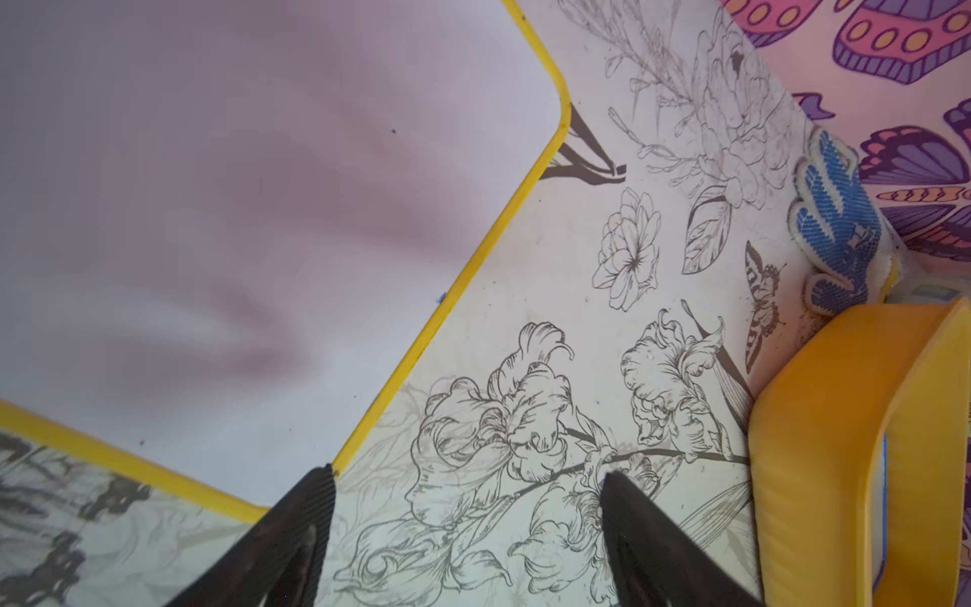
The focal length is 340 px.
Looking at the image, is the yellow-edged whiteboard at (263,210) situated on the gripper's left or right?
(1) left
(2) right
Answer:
(1)
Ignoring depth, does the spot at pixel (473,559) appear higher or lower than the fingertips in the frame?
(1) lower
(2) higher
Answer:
(1)
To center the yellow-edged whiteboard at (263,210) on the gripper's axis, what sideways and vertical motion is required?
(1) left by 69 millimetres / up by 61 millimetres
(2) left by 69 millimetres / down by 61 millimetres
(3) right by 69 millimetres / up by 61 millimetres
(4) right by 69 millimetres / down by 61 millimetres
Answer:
(1)
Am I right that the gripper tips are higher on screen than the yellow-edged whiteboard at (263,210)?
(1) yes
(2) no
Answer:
(2)
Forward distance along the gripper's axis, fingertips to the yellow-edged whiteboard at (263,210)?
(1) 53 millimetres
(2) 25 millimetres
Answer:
(1)
